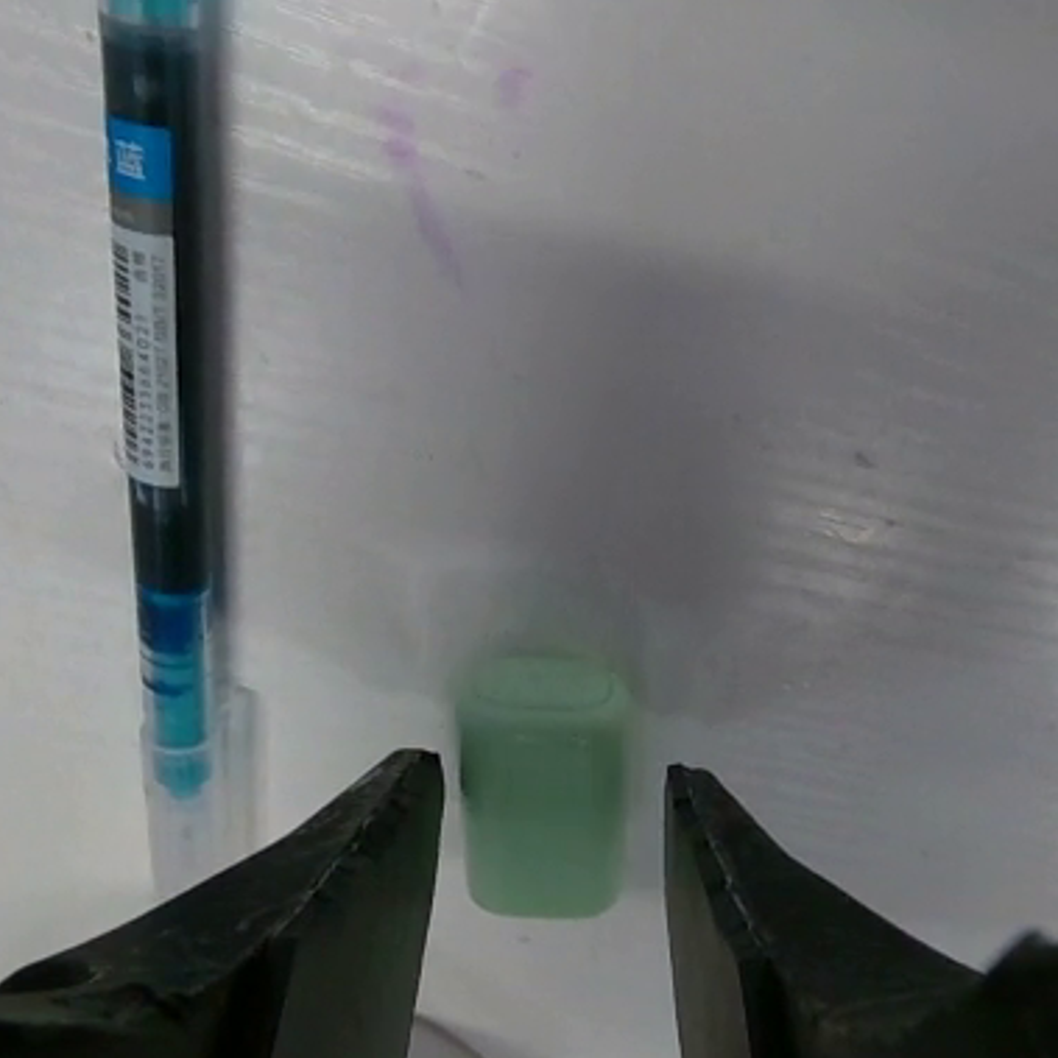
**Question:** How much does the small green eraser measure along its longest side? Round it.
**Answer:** Lengthwise, the small green eraser comes in at around 0.04 metres.

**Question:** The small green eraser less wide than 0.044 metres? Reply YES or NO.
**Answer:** YES

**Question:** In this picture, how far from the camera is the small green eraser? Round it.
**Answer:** From where the picture was taken, the small green eraser is about 0.14 metres away.

